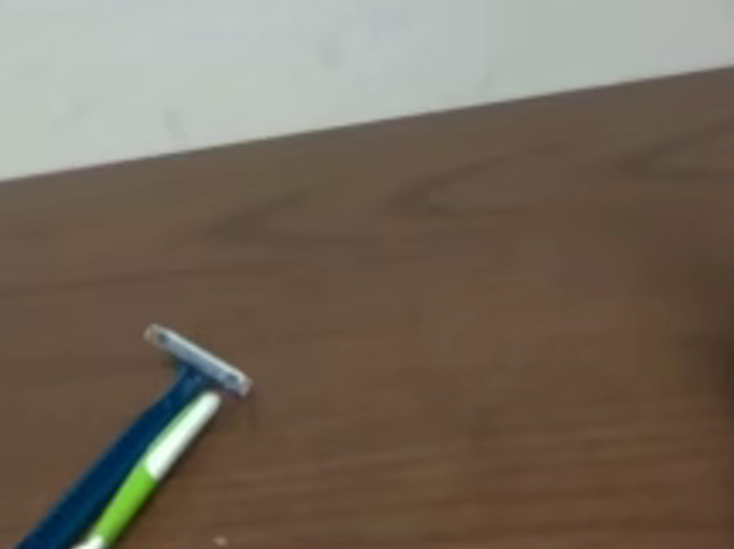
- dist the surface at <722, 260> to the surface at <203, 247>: 0.236 m
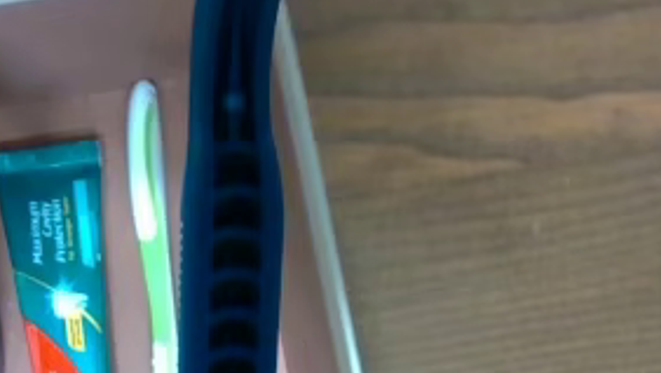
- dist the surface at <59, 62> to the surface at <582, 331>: 0.182 m
